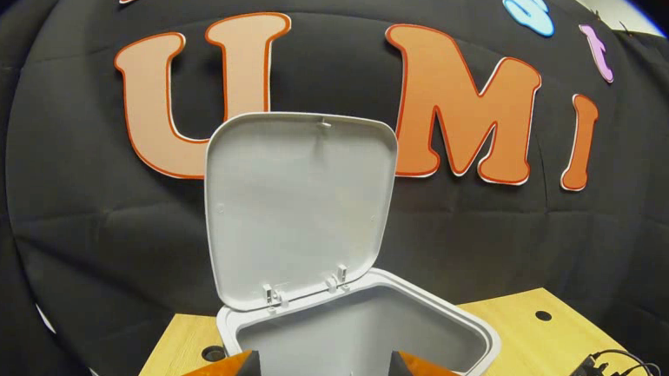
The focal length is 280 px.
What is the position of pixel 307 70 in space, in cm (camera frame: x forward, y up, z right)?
(40.3, 21.2, -4.0)

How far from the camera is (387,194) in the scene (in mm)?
322

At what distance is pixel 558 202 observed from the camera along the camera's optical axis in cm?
56.5

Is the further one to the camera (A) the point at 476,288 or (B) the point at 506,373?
(A) the point at 476,288

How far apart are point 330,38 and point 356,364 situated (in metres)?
0.603

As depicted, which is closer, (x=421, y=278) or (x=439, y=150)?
(x=439, y=150)

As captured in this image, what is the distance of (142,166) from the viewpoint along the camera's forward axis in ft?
1.318

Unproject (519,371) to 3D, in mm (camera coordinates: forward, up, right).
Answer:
(364, -411, 409)

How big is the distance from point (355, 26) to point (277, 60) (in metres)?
0.147

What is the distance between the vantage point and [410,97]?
1.433 ft

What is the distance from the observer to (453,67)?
42.9 cm

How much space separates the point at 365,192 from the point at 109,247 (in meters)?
0.500

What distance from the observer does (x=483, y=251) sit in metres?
0.572

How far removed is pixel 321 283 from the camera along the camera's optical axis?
0.300 m

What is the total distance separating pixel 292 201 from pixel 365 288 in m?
0.162

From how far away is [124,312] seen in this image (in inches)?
17.67

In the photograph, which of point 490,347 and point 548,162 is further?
point 548,162
